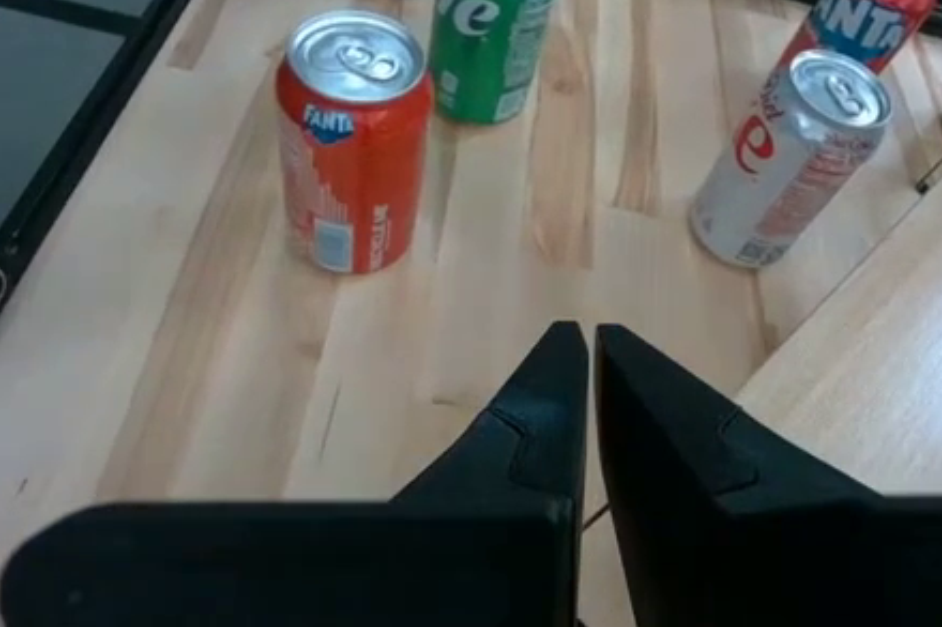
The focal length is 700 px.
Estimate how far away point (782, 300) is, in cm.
41.4
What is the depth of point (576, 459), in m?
0.068
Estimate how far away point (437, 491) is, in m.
0.060
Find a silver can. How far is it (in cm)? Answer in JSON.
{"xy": [810, 135], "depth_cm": 33.4}
